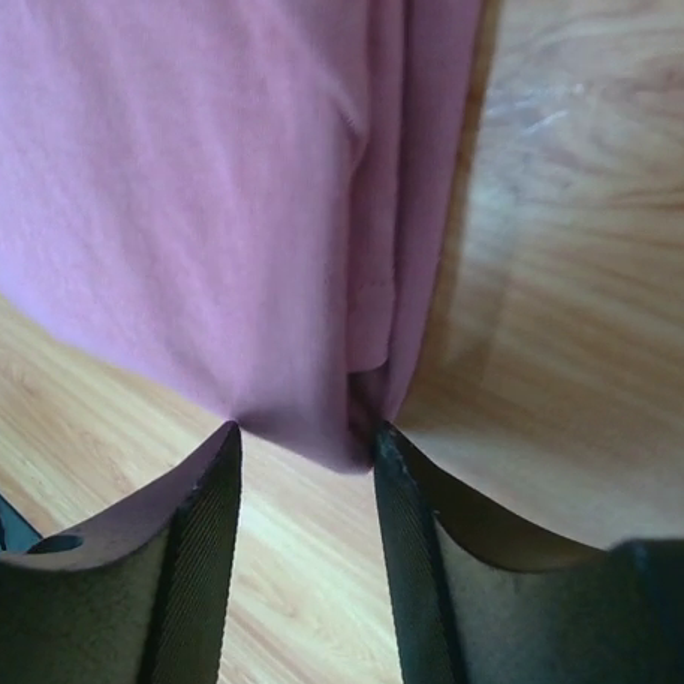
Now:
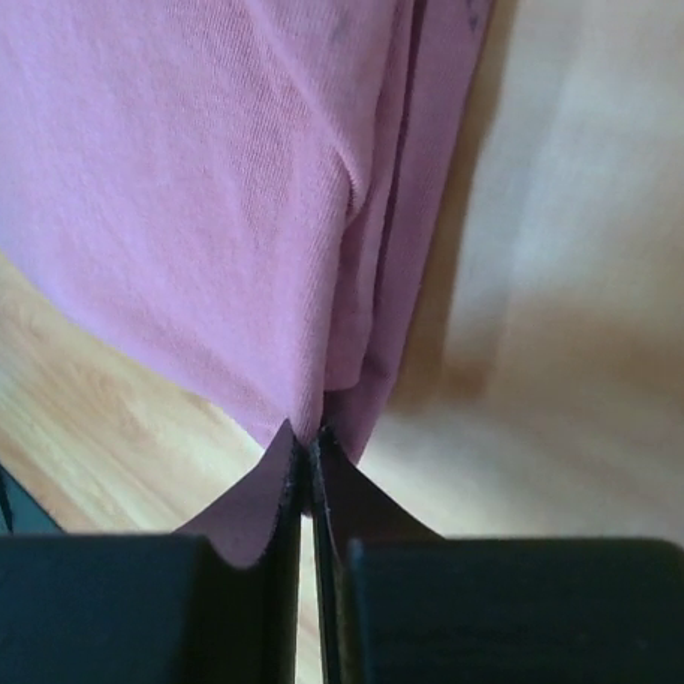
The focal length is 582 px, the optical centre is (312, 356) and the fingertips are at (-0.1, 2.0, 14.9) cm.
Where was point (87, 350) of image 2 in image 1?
[78, 413]
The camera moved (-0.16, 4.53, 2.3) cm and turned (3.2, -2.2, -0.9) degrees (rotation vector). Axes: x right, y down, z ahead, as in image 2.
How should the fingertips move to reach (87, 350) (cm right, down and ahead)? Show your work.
Same point in image 1: (78, 413)
Lens distortion: small
With the camera's turn undone = (78, 413) rotated by (-3.2, 2.2, 0.9) degrees = (101, 441)
Parallax in y = 441 - 350 = 91 px
Pixels from centre = 441 - 356 = 85 px
Depth = (focal length * move down - pixels from centre * move ahead) / parallax = (582 * 4.53 - 85 * 2.3) / 91 = (2636.46 - 195.5) / 91 = 2440.96 / 91 = 26.8 cm
Right of the camera = (x - centre x) * depth / focal length = (87 - 312) * 26.8 / 582 = -10.4 cm
Down from the camera = (y - centre y) * depth / focal length = (350 - 356) * 26.8 / 582 = -0.3 cm
Offset = (right, down, depth) - fingertips = (-10.4, -0.3, 26.8) - (-0.1, 2.0, 14.9) = (-10.3, -2.3, 11.9) cm
If I closed now, would that point be between the fingertips? no
